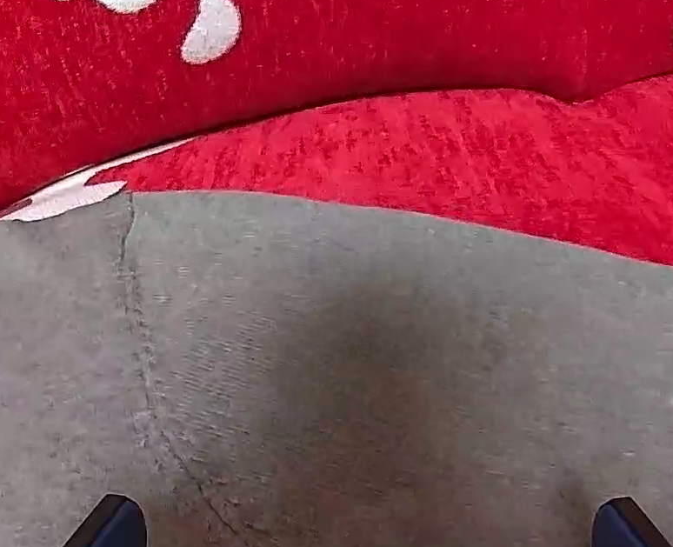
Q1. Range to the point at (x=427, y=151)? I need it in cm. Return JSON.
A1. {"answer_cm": 24.9}

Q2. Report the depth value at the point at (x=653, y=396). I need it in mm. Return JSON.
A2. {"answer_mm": 138}

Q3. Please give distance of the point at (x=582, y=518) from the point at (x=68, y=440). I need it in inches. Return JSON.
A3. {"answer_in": 6.2}

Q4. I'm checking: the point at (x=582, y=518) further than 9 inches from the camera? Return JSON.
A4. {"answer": false}

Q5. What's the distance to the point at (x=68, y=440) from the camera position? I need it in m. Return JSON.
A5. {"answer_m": 0.155}

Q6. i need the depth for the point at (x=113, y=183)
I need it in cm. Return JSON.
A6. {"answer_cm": 27.7}

